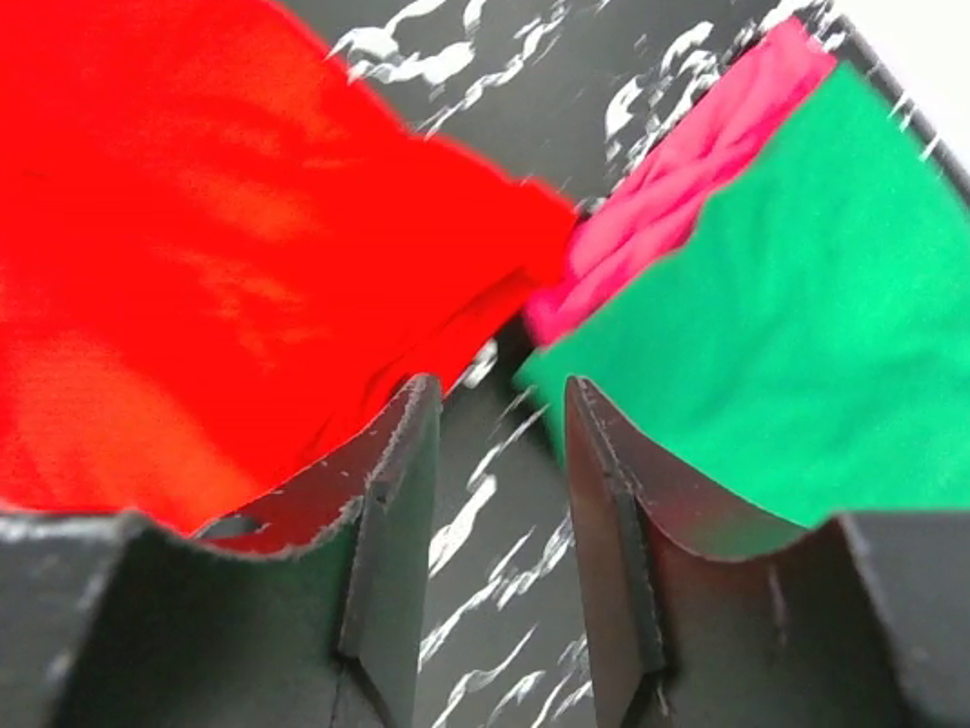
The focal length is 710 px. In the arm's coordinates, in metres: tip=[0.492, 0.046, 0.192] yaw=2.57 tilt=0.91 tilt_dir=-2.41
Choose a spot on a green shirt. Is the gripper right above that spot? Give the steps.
Green shirt: at (829, 311)
Going straight down, the gripper lands at: (378, 343)
Error right in the picture ≈ 0.206 m
Error up in the picture ≈ 0.012 m
Picture right, in the arm's axes = (cos(yaw), sin(yaw)) = (cos(2.57), sin(2.57)) = (-0.841, 0.541)
Picture up, in the arm's axes = (-sin(yaw), cos(yaw)) = (-0.541, -0.841)
Move = error right × picture right + error up × picture up = 0.206 × (-0.841, 0.541) + 0.012 × (-0.541, -0.841) = (-0.180, 0.101) m
New position = tip + move = (0.492, 0.046) + (-0.180, 0.101) = (0.312, 0.147) m
Distance to move = √((-0.180)² + 0.101²) = 0.206 m
Lined up (within 0.02 m)? 0.206 ≥ 0.02, so no
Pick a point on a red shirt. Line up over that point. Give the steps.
Red shirt: at (157, 220)
Going straight down, the gripper lands at: (378, 343)
Error right in the picture ≈ -0.088 m
Error up in the picture ≈ 0.052 m
Picture right, in the arm's axes = (cos(yaw), sin(yaw)) = (cos(2.57), sin(2.57)) = (-0.841, 0.541)
Picture up, in the arm's axes = (-sin(yaw), cos(yaw)) = (-0.541, -0.841)
Move = error right × picture right + error up × picture up = -0.088 × (-0.841, 0.541) + 0.052 × (-0.541, -0.841) = (0.046, -0.091) m
New position = tip + move = (0.492, 0.046) + (0.046, -0.091) = (0.538, -0.045) m
Distance to move = √(0.046² + (-0.091)²) = 0.102 m
Lined up before the move (within 0.02 m)? 0.102 ≥ 0.02, so no
